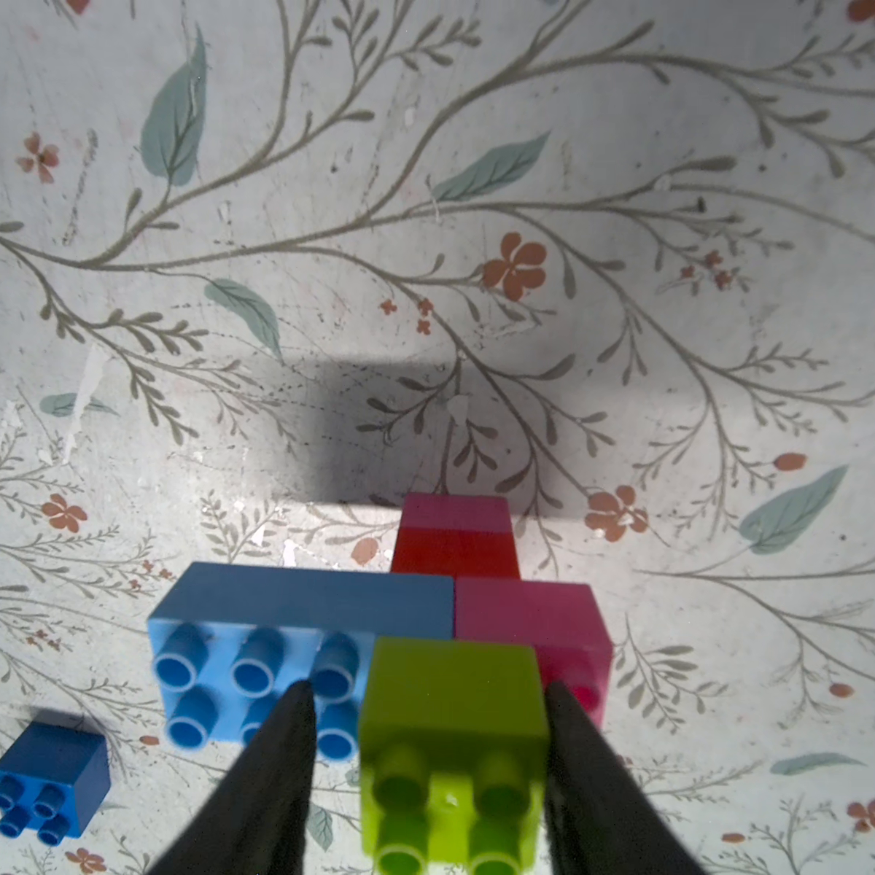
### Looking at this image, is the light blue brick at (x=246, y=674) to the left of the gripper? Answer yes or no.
Yes

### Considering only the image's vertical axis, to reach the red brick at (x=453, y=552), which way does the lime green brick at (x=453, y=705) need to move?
up

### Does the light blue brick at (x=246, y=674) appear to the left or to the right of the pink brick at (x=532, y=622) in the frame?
left

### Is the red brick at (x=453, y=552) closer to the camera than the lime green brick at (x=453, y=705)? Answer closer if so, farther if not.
farther

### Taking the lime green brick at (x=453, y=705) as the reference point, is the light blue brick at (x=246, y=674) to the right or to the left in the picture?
left

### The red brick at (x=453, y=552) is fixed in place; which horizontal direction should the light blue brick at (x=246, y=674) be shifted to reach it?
right

